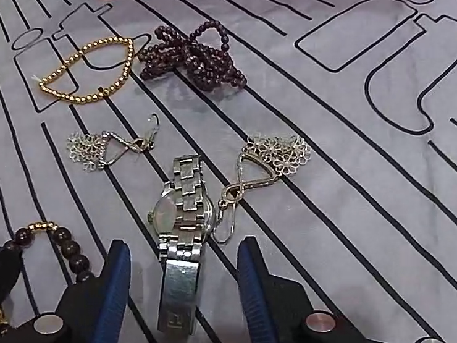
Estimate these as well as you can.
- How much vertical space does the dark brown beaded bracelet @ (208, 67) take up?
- 0.016 m
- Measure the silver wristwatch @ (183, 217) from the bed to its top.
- 0.017 m
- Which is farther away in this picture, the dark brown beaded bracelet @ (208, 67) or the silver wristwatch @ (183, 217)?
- The dark brown beaded bracelet
